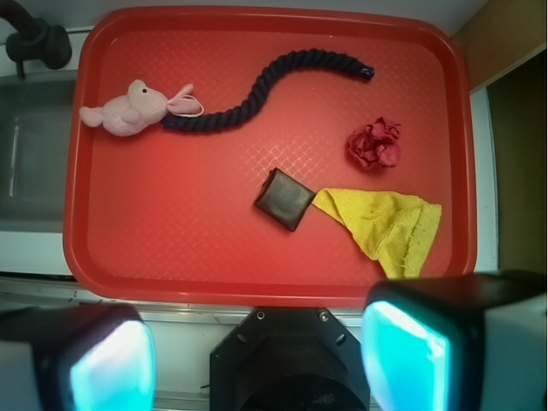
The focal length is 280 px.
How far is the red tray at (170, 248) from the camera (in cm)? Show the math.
Actual size ≈ 39.2 cm
Edges: (69, 152), (472, 161)
Size in the image = √((472 - 69)² + (161 - 152)²) = 403 px
Distance = focal length · actual size / size in the image = 280 · 39.2 / 403 = 27.2 cm
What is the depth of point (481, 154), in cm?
27.8
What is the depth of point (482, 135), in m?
0.279
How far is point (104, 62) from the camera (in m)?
0.281
